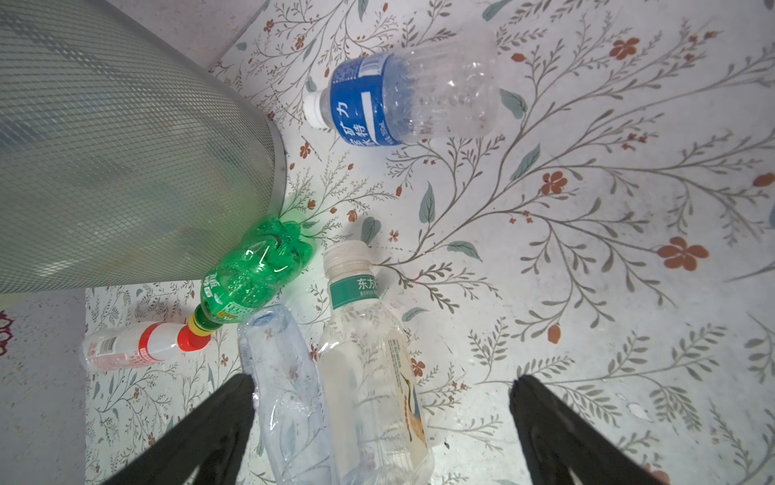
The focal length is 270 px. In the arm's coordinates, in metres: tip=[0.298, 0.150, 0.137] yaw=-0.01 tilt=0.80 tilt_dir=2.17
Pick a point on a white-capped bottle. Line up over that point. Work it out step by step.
White-capped bottle: pixel (367, 374)
Going straight down, the gripper lands at: (470, 337)
Offset right in the picture: about -0.057 m
Offset up in the picture: about -0.021 m
Picture right, in the arm's axes = (cos(yaw), sin(yaw)) = (cos(-0.01), sin(-0.01)) = (1.000, -0.010)
Picture up, in the arm's axes = (-sin(yaw), cos(yaw)) = (0.010, 1.000)
Move = offset right * picture right + offset up * picture up = -0.057 * (1.000, -0.010) + (-0.021) * (0.010, 1.000) = (-0.057, -0.020) m
Target = tip + move = (0.298, 0.150) + (-0.057, -0.020) = (0.241, 0.130) m
Distance to move = sqrt((-0.057)^2 + (-0.020)^2) = 0.060 m
Lined up to begin with (within 0.02 m)? 0.060 >= 0.02, so no
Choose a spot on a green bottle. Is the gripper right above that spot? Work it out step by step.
Green bottle: pixel (259, 266)
Going straight down, the gripper lands at: (470, 337)
Offset right in the picture: about -0.176 m
Offset up in the picture: about 0.050 m
Picture right, in the arm's axes = (cos(yaw), sin(yaw)) = (cos(-0.01), sin(-0.01)) = (1.000, -0.010)
Picture up, in the arm's axes = (-sin(yaw), cos(yaw)) = (0.010, 1.000)
Move = offset right * picture right + offset up * picture up = -0.176 * (1.000, -0.010) + 0.050 * (0.010, 1.000) = (-0.175, 0.052) m
Target = tip + move = (0.298, 0.150) + (-0.175, 0.052) = (0.123, 0.202) m
Distance to move = sqrt((-0.175)^2 + 0.052^2) = 0.183 m
Lined up (within 0.02 m)? 0.183 >= 0.02, so no
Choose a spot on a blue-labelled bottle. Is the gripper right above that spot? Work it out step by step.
Blue-labelled bottle: pixel (410, 95)
Going straight down, the gripper lands at: (470, 337)
Offset right in the picture: about -0.021 m
Offset up in the picture: about 0.156 m
Picture right, in the arm's axes = (cos(yaw), sin(yaw)) = (cos(-0.01), sin(-0.01)) = (1.000, -0.010)
Picture up, in the arm's axes = (-sin(yaw), cos(yaw)) = (0.010, 1.000)
Move = offset right * picture right + offset up * picture up = -0.021 * (1.000, -0.010) + 0.156 * (0.010, 1.000) = (-0.019, 0.156) m
Target = tip + move = (0.298, 0.150) + (-0.019, 0.156) = (0.279, 0.306) m
Distance to move = sqrt((-0.019)^2 + 0.156^2) = 0.157 m
Lined up (within 0.02 m)? 0.157 >= 0.02, so no
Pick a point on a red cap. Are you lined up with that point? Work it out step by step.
Red cap: pixel (192, 342)
Going straight down, the gripper lands at: (470, 337)
Offset right in the picture: about -0.326 m
Offset up in the picture: about -0.031 m
Picture right, in the arm's axes = (cos(yaw), sin(yaw)) = (cos(-0.01), sin(-0.01)) = (1.000, -0.010)
Picture up, in the arm's axes = (-sin(yaw), cos(yaw)) = (0.010, 1.000)
Move = offset right * picture right + offset up * picture up = -0.326 * (1.000, -0.010) + (-0.031) * (0.010, 1.000) = (-0.326, -0.028) m
Target = tip + move = (0.298, 0.150) + (-0.326, -0.028) = (-0.028, 0.122) m
Distance to move = sqrt((-0.326)^2 + (-0.028)^2) = 0.327 m
Lined up (within 0.02 m)? 0.327 >= 0.02, so no
